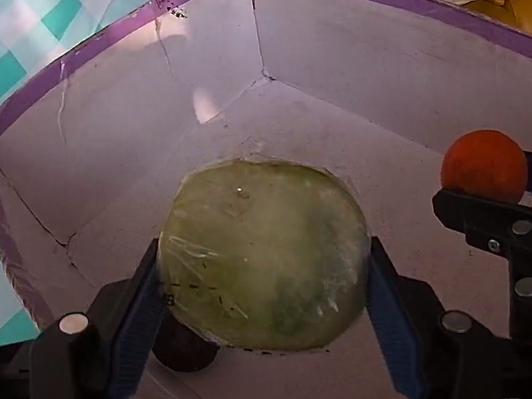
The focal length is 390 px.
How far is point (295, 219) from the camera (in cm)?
10.8
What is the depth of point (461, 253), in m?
0.226
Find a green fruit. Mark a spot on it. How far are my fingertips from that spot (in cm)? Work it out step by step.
Where the fingertips would meet: at (266, 252), depth: about 13.1 cm
Green fruit: at (263, 246), depth: about 10.5 cm
Ahead = object depth - fingertip depth = 10.5 - 13.1 = -2.6 cm
Right of the fingertips: about -0.1 cm
Down from the fingertips: about -0.8 cm
Distance = sqrt(ahead^2 + right^2 + down^2) = sqrt((-2.6)^2 + (-0.1)^2 + (-0.8)^2) = 2.7 cm
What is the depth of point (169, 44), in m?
0.288
